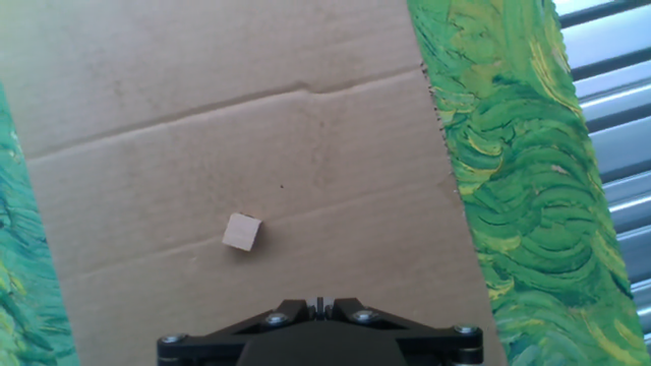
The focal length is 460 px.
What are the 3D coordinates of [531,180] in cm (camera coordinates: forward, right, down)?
(33.5, 14.7, 0.1)

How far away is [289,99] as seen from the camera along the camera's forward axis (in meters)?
0.321

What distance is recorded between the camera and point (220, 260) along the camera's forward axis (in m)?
0.320

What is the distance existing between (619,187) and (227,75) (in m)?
0.296

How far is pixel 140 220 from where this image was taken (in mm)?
318

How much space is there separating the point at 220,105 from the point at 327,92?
0.246 ft

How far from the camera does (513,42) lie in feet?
1.095

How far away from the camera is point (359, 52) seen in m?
0.324

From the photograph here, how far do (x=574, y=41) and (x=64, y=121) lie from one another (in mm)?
365

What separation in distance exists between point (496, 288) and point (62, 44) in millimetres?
350

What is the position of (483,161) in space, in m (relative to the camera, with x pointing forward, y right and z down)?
(0.333, 0.112, -0.013)

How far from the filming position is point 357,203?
324mm

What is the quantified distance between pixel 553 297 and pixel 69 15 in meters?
0.395

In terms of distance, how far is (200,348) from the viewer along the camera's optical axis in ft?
0.377

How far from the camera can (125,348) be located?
0.319m

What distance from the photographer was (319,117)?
322 mm

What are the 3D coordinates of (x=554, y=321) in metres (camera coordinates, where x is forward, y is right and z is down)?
(0.336, 0.165, 0.104)

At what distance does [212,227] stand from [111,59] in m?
0.134
